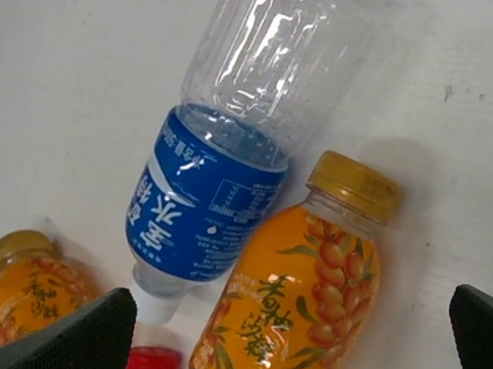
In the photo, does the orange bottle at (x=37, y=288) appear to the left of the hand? Yes.
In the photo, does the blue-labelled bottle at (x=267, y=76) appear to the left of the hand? Yes.
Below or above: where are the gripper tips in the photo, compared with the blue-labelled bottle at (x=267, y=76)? Below.
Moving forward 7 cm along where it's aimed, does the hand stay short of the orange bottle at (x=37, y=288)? Yes.
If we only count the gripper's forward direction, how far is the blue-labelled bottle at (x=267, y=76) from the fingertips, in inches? 4.9 in.
